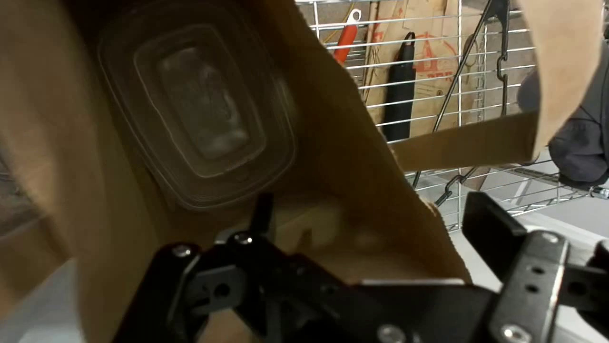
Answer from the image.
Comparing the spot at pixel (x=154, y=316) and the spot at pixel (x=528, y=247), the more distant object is the spot at pixel (x=528, y=247).
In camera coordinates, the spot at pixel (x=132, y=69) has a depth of 41.3 cm.
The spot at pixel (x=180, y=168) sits 44.6 cm from the camera.
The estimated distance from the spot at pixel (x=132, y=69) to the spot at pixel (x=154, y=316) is 40.4 cm.
